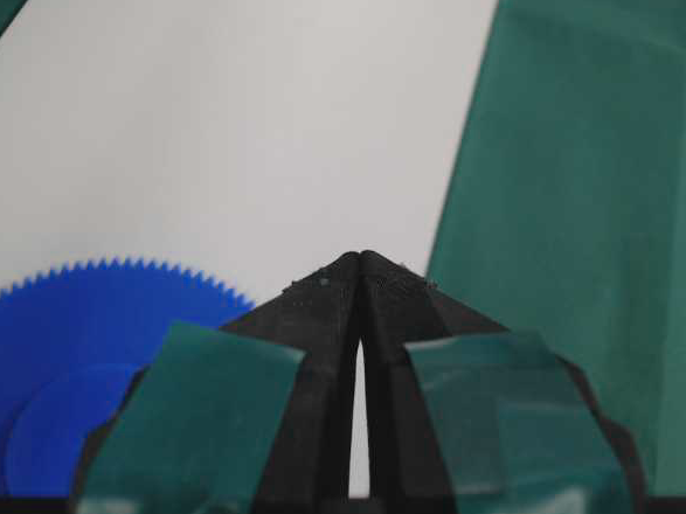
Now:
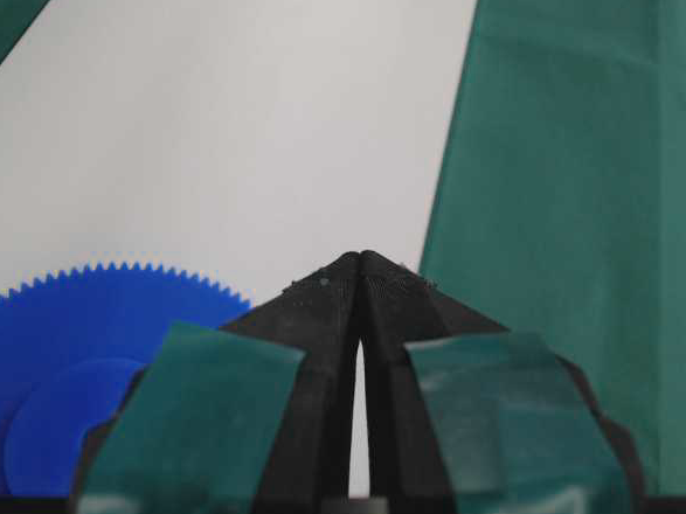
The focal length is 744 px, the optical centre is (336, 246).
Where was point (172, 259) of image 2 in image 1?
[173, 256]
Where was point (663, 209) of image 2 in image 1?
[681, 208]
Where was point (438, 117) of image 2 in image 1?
[454, 104]
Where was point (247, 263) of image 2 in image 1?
[251, 262]
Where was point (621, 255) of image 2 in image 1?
[634, 256]
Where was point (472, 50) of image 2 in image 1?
[493, 30]
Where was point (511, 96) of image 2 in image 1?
[531, 81]
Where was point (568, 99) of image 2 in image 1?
[591, 86]
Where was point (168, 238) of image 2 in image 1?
[172, 234]
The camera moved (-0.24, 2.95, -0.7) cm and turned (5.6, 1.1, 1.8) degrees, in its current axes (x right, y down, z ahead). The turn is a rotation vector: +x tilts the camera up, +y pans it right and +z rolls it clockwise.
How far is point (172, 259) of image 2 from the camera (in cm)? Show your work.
In image 1: (173, 256)
Lens distortion: small
With the camera's turn undone = (173, 256) rotated by (-5.6, -1.1, -1.8) degrees = (158, 335)
Parallax in y = 335 - 259 = 76 px
Pixels from centre = 335 - 246 = 89 px
Depth = (focal length * move down - pixels from centre * move ahead) / parallax = (744 * 2.95 - 89 * (-0.7)) / 76 = (2194.8 - (-62.3)) / 76 = 2257.1 / 76 = 29.7 cm
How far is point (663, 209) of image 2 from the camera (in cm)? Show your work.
In image 1: (681, 208)
Lens distortion: small
With the camera's turn undone = (681, 208) rotated by (-5.6, -1.1, -1.8) degrees = (663, 270)
Parallax in y = 270 - 209 = 61 px
Pixels from centre = 270 - 246 = 24 px
Depth = (focal length * move down - pixels from centre * move ahead) / parallax = (744 * 2.95 - 24 * (-0.7)) / 61 = (2194.8 - (-16.8)) / 61 = 2211.6 / 61 = 36.3 cm
